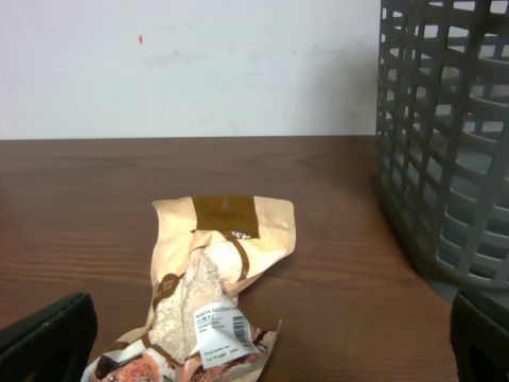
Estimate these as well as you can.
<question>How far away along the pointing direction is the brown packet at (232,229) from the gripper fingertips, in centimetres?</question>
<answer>21.7 cm</answer>
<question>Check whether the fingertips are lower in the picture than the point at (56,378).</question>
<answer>no</answer>
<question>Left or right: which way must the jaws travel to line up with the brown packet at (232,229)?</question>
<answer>left</answer>
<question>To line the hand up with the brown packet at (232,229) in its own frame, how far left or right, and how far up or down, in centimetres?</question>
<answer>left: 2.4 cm / down: 11.0 cm</answer>
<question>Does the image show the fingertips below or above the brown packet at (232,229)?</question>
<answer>below</answer>
